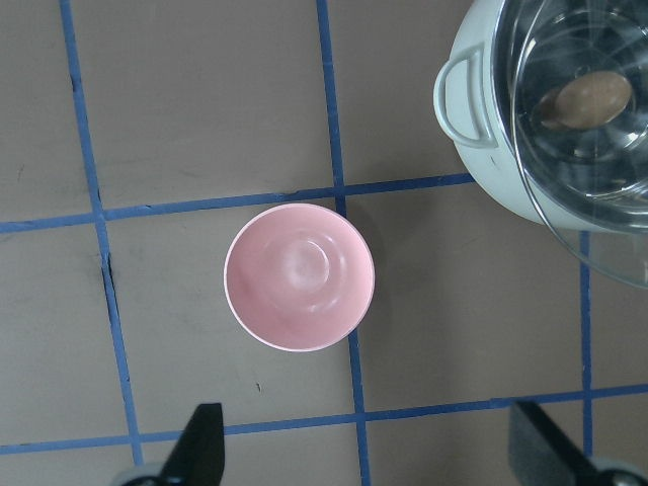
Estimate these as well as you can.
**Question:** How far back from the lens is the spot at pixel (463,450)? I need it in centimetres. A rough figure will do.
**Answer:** roughly 50cm

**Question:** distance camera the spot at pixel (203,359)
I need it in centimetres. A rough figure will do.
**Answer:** roughly 48cm

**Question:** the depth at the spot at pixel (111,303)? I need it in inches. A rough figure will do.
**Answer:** roughly 19in

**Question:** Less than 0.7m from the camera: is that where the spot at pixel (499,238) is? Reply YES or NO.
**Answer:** YES

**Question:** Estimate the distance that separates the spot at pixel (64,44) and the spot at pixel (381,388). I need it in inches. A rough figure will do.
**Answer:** roughly 18in

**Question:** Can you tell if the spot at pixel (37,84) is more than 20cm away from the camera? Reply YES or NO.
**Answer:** YES

